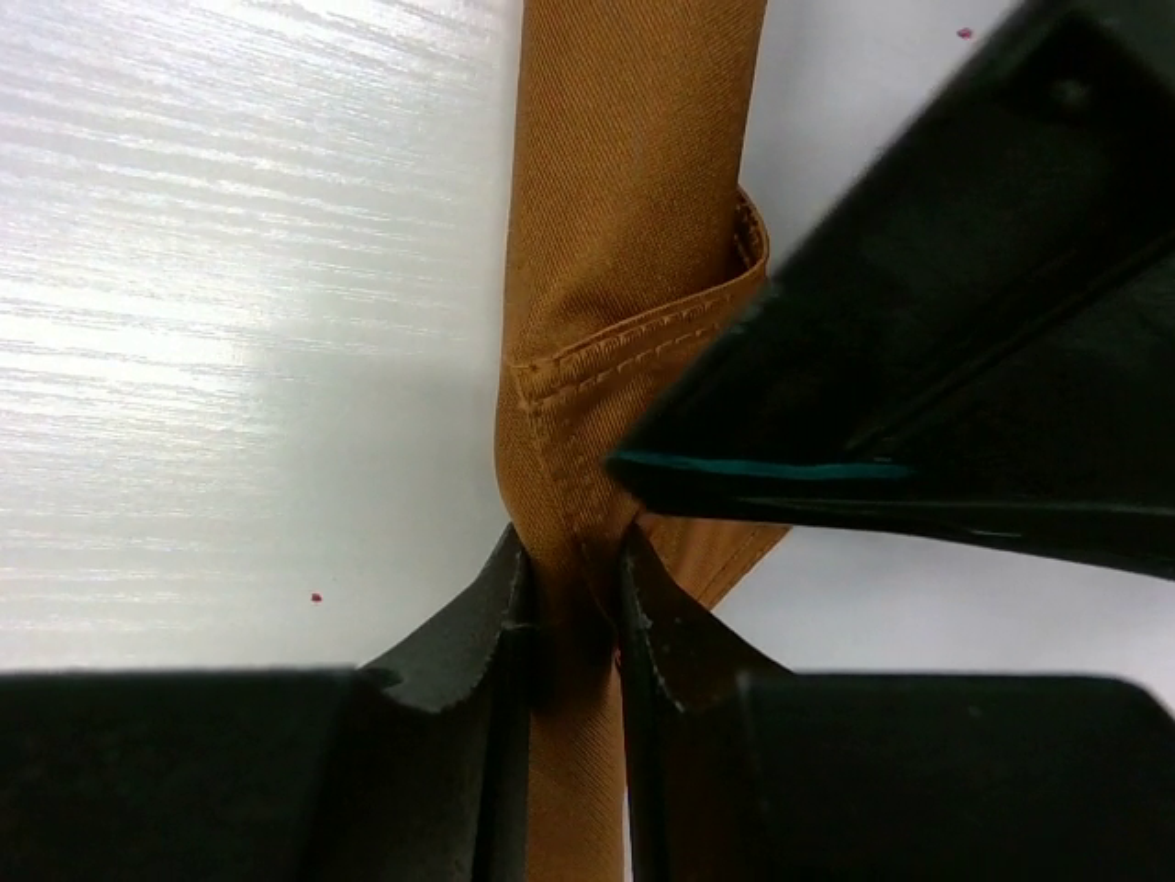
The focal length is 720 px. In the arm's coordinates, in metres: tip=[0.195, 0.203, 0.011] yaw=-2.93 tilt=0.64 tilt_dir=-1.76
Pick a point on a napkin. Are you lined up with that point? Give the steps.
Napkin: at (634, 221)
Where the gripper would land if it went straight down: (574, 543)
Offset right in the picture ≈ 0.004 m
Offset up in the picture ≈ 0.063 m
Picture right, in the arm's axes = (cos(yaw), sin(yaw)) = (cos(-2.93), sin(-2.93)) = (-0.978, -0.210)
Picture up, in the arm's axes = (-sin(yaw), cos(yaw)) = (0.210, -0.978)
Move = offset right × picture right + offset up × picture up = 0.004 × (-0.978, -0.210) + 0.063 × (0.210, -0.978) = (0.009, -0.062) m
New position = tip + move = (0.195, 0.203) + (0.009, -0.062) = (0.204, 0.141) m
Length of the move = √(0.009² + (-0.062)²) = 0.063 m
Lined up (within 0.02 m)? 0.063 ≥ 0.02, so no
